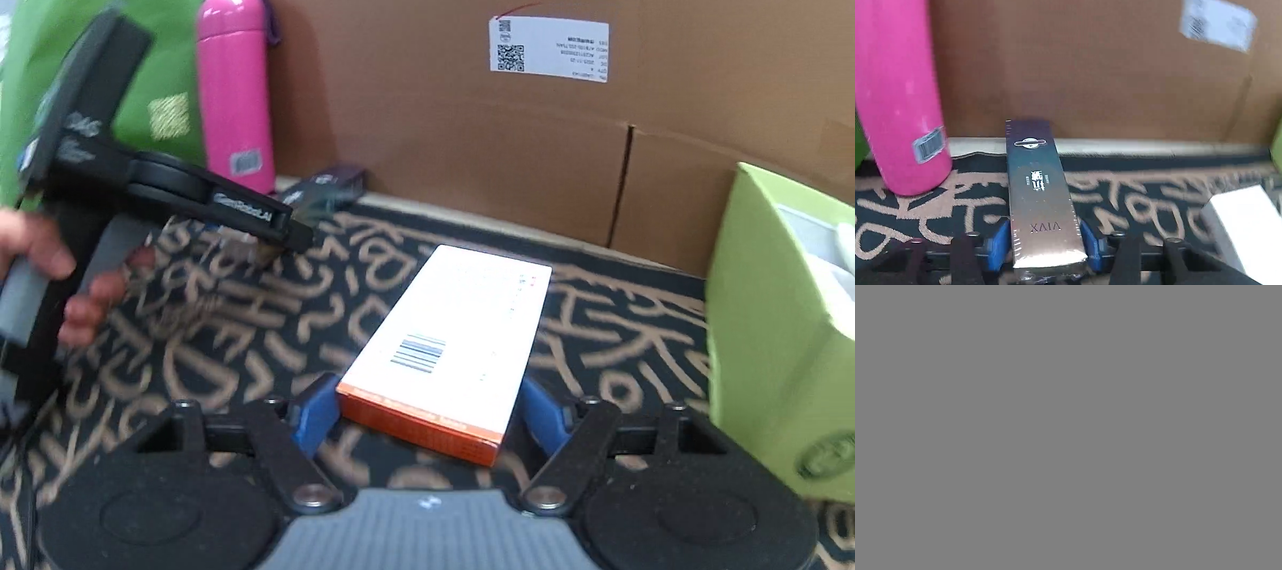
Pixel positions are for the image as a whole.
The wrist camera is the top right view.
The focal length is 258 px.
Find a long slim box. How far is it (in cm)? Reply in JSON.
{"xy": [1039, 197], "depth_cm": 15.7}
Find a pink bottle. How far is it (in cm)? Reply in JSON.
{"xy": [890, 66], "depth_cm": 12.5}
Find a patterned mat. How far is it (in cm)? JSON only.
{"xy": [877, 232], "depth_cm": 15.0}
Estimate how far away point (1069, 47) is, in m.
0.184
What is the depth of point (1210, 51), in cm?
17.9
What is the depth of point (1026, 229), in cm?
13.9
